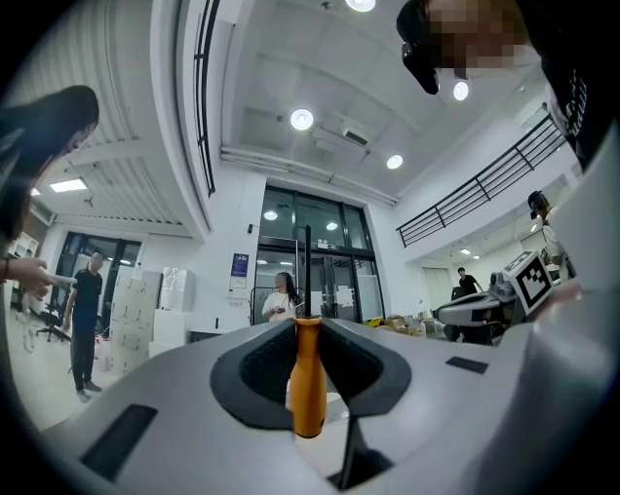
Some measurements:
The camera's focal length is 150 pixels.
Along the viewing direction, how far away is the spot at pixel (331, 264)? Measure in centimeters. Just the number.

373.6

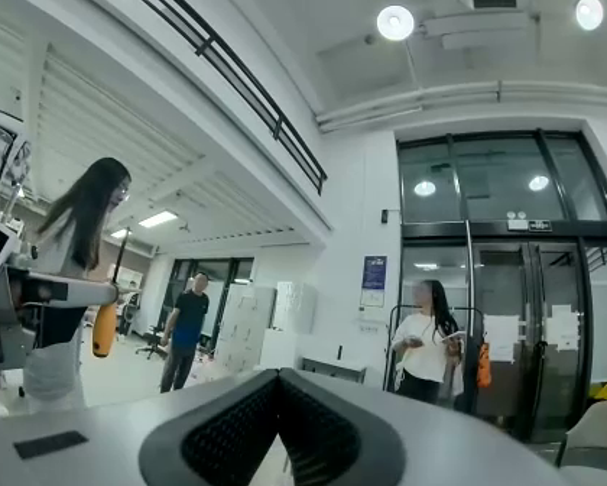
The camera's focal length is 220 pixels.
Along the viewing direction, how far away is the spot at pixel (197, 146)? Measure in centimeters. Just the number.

166.9

